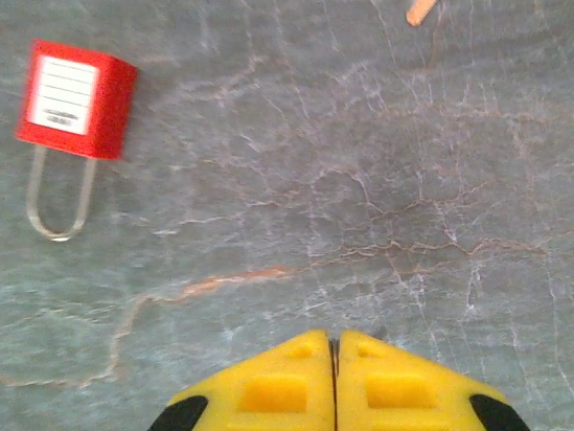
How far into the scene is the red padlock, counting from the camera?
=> 0.175 meters.
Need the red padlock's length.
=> 0.091 meters.
